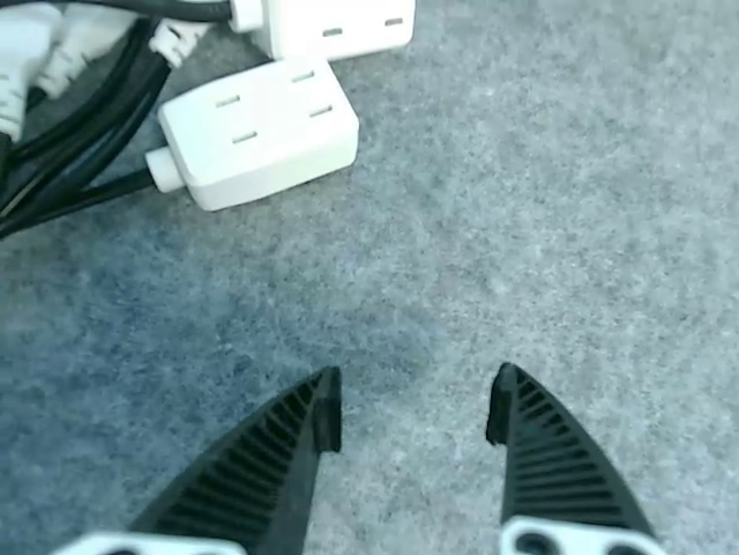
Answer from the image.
Which is closer to where the photo was taken from, point [97, 194] or point [566, 241]?
point [97, 194]
Which is closer to where the photo was taken from, point [465, 88] or point [166, 152]?
point [166, 152]
Which is closer to where the photo was taken from, point [122, 302] or point [379, 125]?
point [122, 302]
